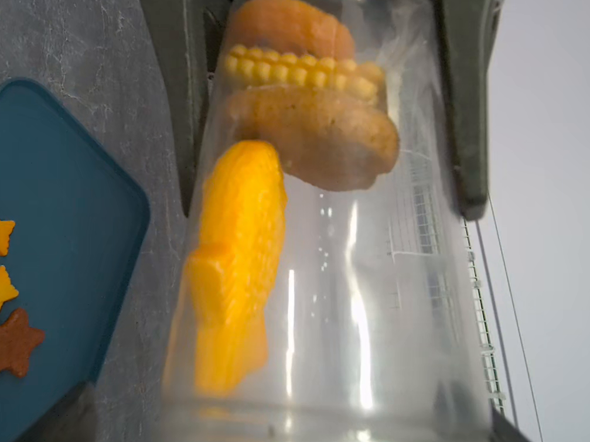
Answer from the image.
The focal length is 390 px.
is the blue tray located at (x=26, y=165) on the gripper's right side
No.
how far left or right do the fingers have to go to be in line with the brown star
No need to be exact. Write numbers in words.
Left twenty-one centimetres.
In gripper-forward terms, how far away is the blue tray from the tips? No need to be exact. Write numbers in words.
Twenty-eight centimetres.
